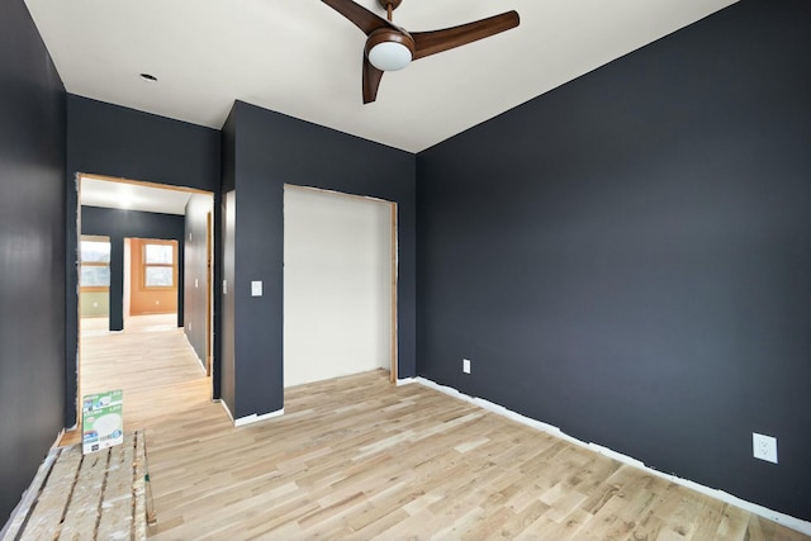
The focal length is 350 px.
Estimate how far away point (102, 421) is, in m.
1.747
